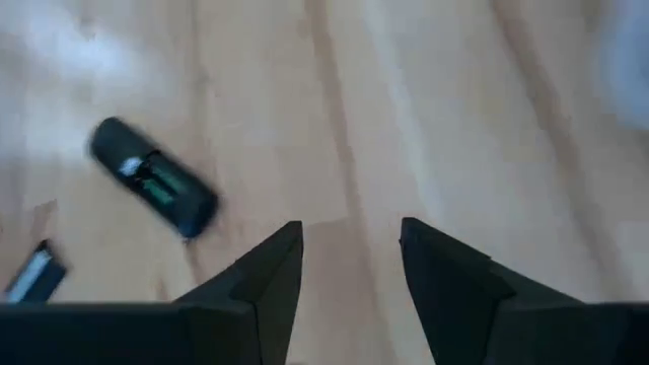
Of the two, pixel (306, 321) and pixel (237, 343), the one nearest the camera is pixel (237, 343).
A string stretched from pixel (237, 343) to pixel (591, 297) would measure 19.4 centimeters.
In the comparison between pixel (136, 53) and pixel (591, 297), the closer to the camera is pixel (591, 297).
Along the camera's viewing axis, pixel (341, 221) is 21.1 centimeters out.
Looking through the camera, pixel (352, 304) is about 20.1 centimeters away.
